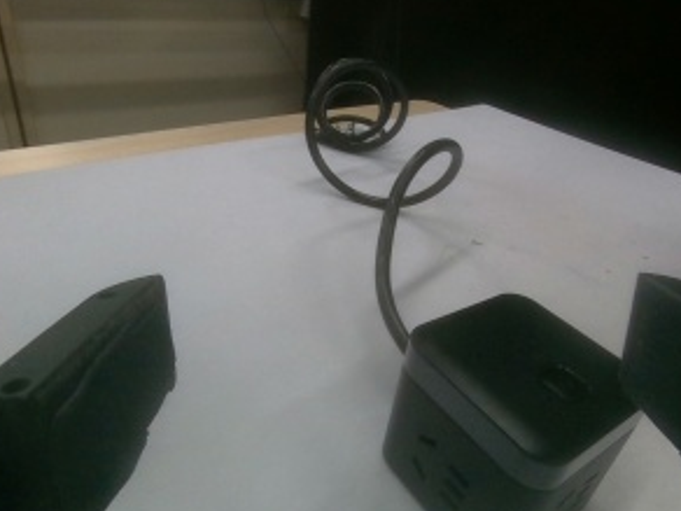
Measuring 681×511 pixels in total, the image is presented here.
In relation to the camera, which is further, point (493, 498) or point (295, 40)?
point (295, 40)

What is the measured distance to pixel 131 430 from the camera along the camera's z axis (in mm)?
76

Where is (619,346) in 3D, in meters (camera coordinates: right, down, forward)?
(0.147, 0.048, 0.262)

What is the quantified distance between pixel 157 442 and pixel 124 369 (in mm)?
124

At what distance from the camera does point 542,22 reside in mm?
926

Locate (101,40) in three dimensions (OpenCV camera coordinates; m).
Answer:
(-0.613, -0.551, 1.310)

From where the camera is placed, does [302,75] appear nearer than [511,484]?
No

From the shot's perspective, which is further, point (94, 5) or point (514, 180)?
point (94, 5)

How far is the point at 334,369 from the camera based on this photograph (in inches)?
8.79

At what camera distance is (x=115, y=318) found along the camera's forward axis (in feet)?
0.247

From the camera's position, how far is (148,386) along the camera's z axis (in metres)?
0.082

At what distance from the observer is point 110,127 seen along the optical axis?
1.423 m

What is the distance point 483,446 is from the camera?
0.455ft

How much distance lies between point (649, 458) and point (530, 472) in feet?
0.361

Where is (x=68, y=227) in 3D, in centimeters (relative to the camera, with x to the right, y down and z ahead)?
(-15.6, -1.6, 29.2)

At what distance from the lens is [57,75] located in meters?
1.280

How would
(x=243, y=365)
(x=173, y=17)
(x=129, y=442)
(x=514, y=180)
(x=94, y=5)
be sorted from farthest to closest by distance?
(x=173, y=17) → (x=94, y=5) → (x=514, y=180) → (x=243, y=365) → (x=129, y=442)

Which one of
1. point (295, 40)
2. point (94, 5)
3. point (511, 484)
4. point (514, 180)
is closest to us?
point (511, 484)

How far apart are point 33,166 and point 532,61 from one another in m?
0.874

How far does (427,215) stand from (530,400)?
0.771 feet

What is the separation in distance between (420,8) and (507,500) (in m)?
1.271

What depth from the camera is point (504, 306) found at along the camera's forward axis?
0.584 feet

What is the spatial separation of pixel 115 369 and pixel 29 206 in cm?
28.4
